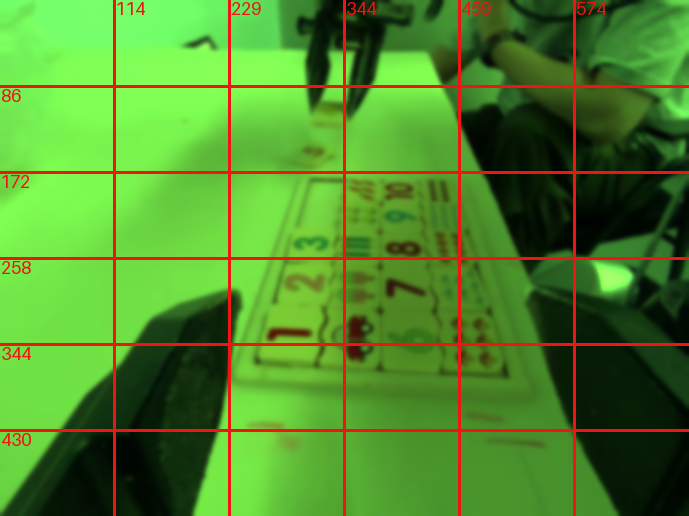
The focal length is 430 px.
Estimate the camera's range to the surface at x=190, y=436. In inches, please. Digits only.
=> 2.8
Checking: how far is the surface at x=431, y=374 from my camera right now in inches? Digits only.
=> 7.4
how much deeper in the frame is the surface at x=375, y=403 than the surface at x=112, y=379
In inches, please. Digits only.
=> 4.6
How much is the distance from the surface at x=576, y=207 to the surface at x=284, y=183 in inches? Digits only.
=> 28.4
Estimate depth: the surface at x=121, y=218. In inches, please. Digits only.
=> 11.5
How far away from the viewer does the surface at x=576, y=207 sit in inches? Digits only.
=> 33.2
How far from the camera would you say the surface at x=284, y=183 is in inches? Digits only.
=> 13.4
